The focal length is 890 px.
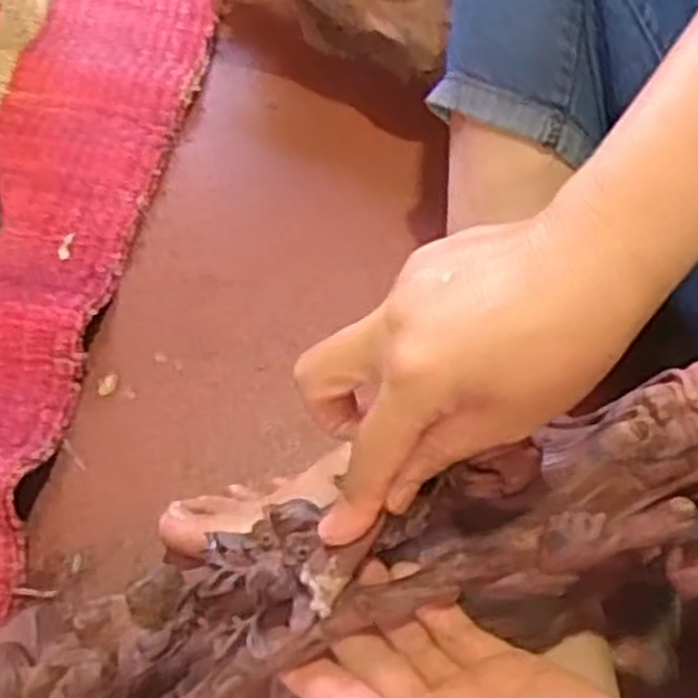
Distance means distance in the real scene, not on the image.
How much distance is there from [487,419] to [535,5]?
0.771ft

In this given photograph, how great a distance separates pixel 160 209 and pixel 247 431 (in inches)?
6.56

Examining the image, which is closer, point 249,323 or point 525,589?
point 525,589

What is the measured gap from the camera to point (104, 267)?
0.57m

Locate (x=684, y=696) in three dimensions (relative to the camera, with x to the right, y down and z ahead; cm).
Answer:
(17.0, 17.6, 45.4)

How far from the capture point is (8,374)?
1.733 feet

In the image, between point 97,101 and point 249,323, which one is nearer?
point 249,323

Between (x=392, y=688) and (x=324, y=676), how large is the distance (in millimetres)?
26

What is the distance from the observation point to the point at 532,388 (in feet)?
0.95

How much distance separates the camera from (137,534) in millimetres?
496

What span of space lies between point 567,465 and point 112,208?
0.36 metres

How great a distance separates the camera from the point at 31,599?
0.48m

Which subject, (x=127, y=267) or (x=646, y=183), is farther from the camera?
(x=127, y=267)

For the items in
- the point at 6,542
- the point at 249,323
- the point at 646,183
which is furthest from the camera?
the point at 249,323

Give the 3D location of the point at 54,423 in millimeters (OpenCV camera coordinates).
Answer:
(-169, 43, 516)

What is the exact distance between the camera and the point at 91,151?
608 mm

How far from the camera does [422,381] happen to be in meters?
0.29

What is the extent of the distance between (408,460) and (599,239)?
0.10 meters

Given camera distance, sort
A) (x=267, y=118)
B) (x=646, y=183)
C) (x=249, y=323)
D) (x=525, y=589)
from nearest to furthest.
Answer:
1. (x=646, y=183)
2. (x=525, y=589)
3. (x=249, y=323)
4. (x=267, y=118)

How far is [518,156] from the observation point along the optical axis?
0.44 metres

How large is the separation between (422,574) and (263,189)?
0.34 metres

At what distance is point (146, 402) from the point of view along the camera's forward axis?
0.53 metres

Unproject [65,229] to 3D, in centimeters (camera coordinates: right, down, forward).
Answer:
(-18.5, -7.8, 58.1)
